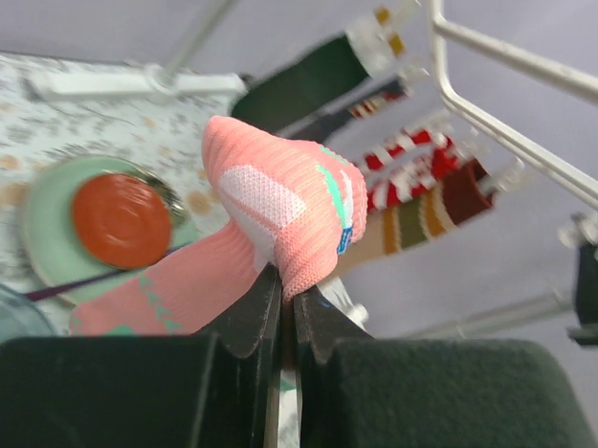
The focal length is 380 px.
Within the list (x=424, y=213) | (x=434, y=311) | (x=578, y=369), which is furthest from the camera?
(x=434, y=311)

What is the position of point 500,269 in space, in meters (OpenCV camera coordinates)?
(0.328, 0.074, 0.611)

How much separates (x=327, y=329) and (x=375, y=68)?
0.44 metres

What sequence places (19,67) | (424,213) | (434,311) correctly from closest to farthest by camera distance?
(424,213), (19,67), (434,311)

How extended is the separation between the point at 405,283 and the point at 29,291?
57.9 centimetres

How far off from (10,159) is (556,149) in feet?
2.28

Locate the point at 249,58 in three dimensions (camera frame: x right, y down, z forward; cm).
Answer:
(-9.8, -32.4, 73.4)

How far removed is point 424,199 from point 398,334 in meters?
0.41

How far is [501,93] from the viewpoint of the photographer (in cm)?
56.6

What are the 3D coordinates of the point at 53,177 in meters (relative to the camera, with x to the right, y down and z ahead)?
(-0.264, -0.050, 0.395)

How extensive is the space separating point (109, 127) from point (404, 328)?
1.993ft

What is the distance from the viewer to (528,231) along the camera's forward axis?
1.898 feet

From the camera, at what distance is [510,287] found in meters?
0.61

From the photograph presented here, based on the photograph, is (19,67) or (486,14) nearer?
(19,67)

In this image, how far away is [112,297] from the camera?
0.17 m

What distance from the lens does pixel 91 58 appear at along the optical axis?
20.58 inches

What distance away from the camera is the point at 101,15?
0.48 meters

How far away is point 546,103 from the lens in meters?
0.54

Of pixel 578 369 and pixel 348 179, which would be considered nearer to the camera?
pixel 578 369

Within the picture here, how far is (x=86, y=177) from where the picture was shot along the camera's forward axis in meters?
0.42

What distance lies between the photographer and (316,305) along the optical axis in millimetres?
99

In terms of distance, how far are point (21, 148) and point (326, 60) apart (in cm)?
36.6
